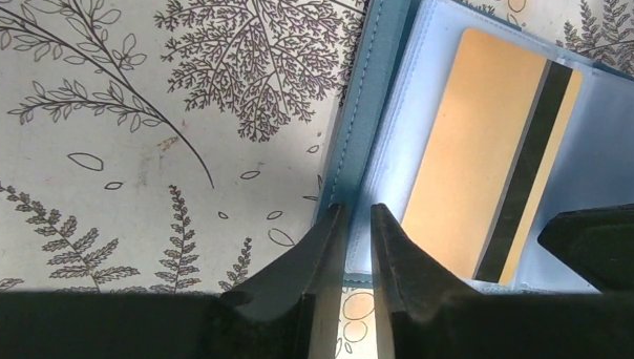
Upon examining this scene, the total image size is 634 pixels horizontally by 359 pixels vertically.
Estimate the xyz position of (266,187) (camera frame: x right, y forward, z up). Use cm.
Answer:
(-1.5, 14.4, -0.2)

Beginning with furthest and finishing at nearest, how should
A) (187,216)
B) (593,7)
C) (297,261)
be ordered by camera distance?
(593,7) → (187,216) → (297,261)

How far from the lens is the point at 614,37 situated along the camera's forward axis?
0.576 feet

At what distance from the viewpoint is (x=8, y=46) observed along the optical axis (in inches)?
4.54

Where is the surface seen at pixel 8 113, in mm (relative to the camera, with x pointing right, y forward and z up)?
(-76, 119, 16)

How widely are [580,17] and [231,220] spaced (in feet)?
0.509

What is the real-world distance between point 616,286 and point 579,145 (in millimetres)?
56

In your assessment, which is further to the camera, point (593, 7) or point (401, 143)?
point (593, 7)

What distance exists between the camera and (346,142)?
5.77 inches

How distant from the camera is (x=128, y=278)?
0.450 ft

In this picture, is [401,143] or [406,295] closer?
[406,295]

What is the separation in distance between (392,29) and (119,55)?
0.079 meters

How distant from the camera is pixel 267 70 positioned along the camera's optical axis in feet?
0.444

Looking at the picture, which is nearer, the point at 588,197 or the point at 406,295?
the point at 406,295

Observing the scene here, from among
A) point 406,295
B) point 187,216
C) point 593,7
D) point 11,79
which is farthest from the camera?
point 593,7

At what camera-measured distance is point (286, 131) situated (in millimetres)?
141

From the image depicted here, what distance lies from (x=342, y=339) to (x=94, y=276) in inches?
3.31

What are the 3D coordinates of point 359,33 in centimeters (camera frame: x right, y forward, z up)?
(1.4, 14.1, 4.7)

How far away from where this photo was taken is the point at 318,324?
75 millimetres

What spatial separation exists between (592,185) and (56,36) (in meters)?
0.197

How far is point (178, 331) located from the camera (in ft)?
0.110

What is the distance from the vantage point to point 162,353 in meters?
0.033

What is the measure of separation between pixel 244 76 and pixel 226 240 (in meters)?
0.051
